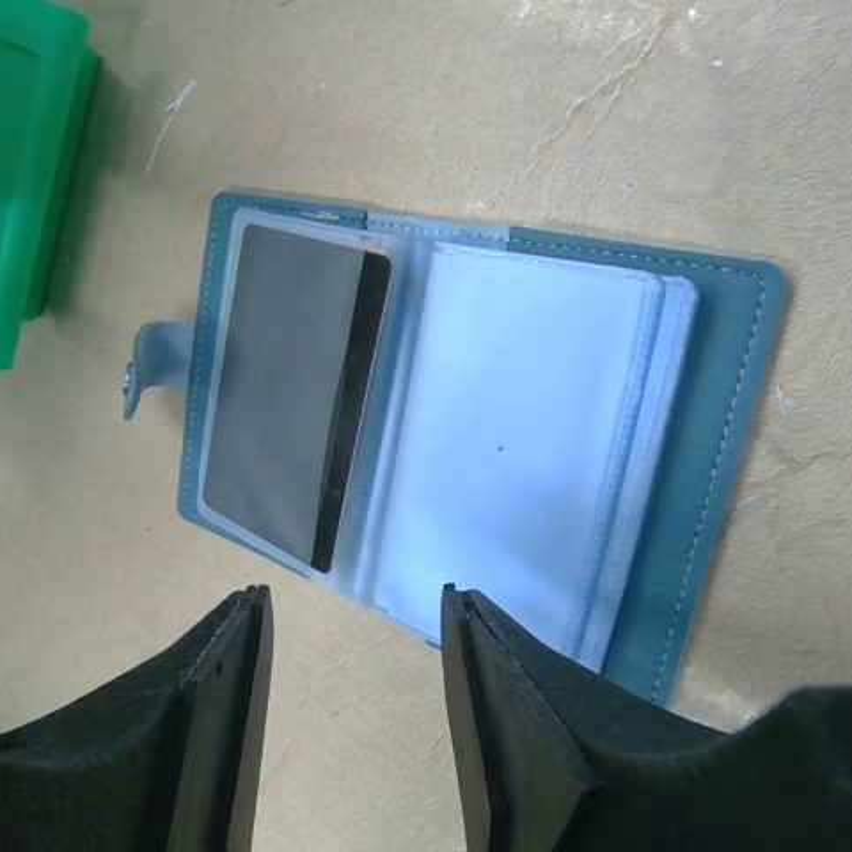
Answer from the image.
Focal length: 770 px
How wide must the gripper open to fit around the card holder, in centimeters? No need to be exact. About 10cm.
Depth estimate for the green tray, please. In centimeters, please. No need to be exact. About 24cm.
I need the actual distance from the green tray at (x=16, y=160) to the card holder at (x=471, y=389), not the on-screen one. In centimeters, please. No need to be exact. About 17cm.
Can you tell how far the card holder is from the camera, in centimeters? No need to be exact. About 18cm.
